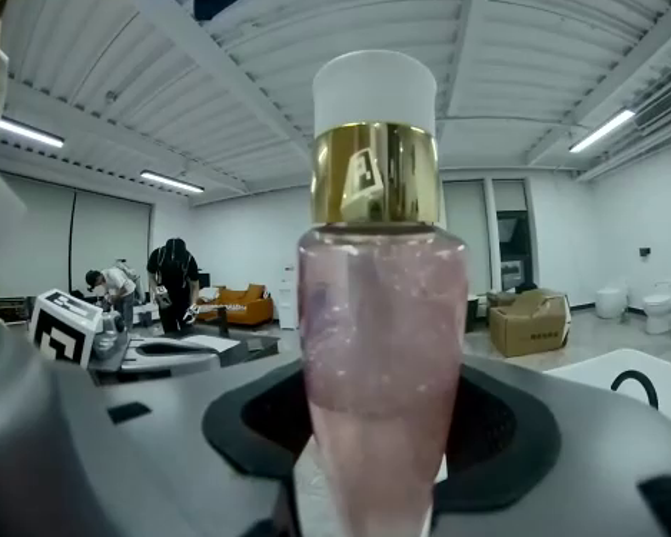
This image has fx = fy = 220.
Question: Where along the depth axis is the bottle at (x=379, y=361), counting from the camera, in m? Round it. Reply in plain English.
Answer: From the viewpoint of this photo, the bottle at (x=379, y=361) is 0.07 m away.

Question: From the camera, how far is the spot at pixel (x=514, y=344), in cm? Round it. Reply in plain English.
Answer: In this image, the depth of the spot at pixel (x=514, y=344) is roughly 181 cm.

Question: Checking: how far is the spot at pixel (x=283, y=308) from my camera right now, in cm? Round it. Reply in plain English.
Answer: The z-distance from the camera to the spot at pixel (x=283, y=308) is 406 cm.

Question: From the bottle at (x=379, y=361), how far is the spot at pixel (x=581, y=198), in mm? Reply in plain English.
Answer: The vector from the bottle at (x=379, y=361) to the spot at pixel (x=581, y=198) has a length of 5133 mm.

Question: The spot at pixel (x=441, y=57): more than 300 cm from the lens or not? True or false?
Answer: False

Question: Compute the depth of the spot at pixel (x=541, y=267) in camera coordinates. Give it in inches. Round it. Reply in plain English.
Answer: The distance from the camera to the spot at pixel (x=541, y=267) is 106 in.

